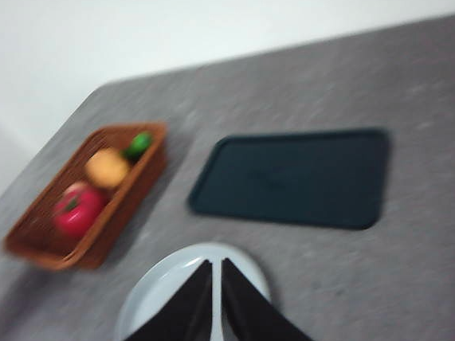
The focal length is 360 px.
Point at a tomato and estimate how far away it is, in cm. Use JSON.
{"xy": [82, 203], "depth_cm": 53.7}
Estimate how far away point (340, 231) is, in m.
0.41
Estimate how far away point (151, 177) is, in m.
0.60
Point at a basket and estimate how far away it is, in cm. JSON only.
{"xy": [34, 239], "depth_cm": 60.7}
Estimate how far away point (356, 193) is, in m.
0.43
